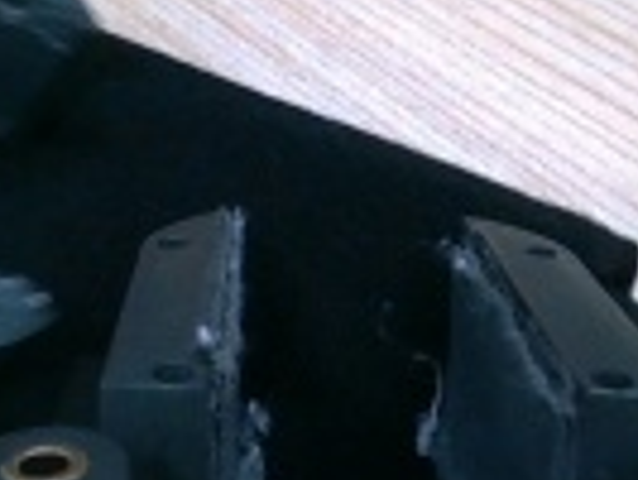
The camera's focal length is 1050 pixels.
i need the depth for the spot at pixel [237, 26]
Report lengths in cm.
roughly 17.5cm
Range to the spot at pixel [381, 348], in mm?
roughly 104mm
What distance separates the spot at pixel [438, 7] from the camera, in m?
roughly 0.177m
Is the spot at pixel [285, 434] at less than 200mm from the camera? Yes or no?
yes
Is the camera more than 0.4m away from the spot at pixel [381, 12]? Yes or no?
no
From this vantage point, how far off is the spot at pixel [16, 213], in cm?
roughly 12.0cm
